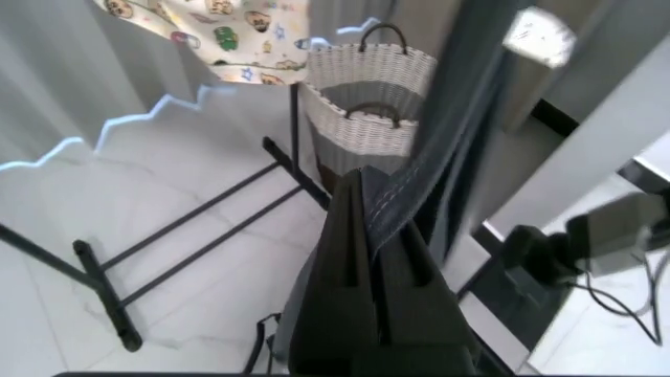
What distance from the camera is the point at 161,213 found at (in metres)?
1.161

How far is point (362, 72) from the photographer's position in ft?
3.666

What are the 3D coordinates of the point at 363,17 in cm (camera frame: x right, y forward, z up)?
(17.4, 185.0, 95.2)

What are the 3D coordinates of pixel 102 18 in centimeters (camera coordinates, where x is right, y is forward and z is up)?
(-72.7, 106.5, 54.8)

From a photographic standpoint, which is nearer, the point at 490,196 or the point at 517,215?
the point at 517,215

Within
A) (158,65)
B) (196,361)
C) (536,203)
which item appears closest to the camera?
(196,361)

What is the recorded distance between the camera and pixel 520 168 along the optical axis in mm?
1433

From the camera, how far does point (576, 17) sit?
1183 mm

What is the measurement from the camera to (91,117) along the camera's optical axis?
4.115 feet

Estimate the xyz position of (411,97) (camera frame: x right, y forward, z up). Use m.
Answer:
(0.269, 1.144, 0.314)

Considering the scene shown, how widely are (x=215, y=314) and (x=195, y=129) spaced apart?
75.1cm

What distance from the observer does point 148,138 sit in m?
1.328

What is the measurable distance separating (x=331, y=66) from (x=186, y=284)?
2.659 ft

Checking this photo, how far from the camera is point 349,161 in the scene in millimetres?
1019

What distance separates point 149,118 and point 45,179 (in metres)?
0.414

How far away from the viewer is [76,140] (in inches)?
50.00

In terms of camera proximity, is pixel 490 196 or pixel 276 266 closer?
pixel 276 266

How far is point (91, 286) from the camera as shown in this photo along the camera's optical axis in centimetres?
92.6

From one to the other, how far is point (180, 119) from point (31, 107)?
0.464 meters

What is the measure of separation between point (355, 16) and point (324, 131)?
1.125 meters

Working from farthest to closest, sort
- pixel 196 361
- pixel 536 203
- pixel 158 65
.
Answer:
pixel 158 65 > pixel 536 203 > pixel 196 361

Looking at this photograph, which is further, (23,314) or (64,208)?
(64,208)

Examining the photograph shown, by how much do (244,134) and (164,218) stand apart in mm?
450
